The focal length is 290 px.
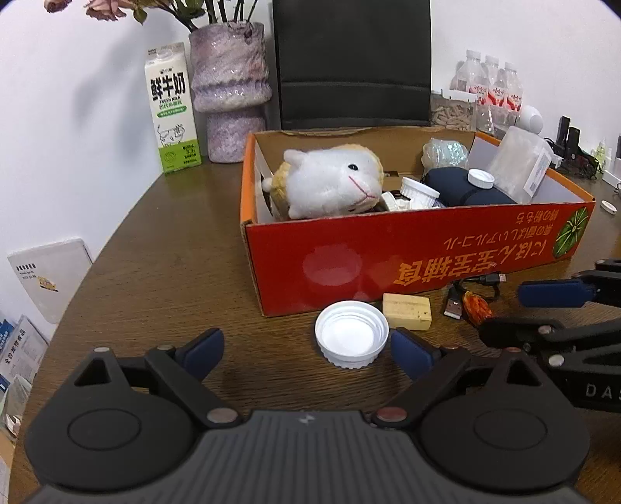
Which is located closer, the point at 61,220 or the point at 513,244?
the point at 513,244

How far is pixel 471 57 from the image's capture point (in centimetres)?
42.4

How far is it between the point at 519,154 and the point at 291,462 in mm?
345

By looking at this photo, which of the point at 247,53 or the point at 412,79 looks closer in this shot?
the point at 247,53

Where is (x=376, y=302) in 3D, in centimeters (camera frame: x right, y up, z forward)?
(4.6, -2.9, 19.1)

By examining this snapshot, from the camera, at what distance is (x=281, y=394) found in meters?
0.14

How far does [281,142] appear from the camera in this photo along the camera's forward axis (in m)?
0.33

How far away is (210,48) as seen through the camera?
12.99 inches

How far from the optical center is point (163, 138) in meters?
0.42

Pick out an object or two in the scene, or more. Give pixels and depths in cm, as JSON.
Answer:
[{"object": "black paper bag", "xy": [352, 61], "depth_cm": 37.9}, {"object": "white lid", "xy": [352, 338], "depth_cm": 16.0}, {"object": "small yellow block", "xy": [407, 311], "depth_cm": 17.1}, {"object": "red box", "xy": [389, 255], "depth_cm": 16.7}, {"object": "milk carton", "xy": [170, 107], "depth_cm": 39.7}, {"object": "brown table", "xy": [163, 248], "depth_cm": 26.4}]

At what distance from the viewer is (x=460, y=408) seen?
0.06m

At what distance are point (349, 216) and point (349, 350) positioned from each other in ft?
0.24

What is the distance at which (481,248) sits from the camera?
0.18 meters

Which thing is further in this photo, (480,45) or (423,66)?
(480,45)

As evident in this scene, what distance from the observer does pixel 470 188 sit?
25.7 centimetres

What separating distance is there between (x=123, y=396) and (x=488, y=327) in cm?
17.9

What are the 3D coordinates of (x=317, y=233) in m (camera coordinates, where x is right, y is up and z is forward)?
(0.005, 0.014, 0.149)

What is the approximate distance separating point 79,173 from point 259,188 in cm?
61.2
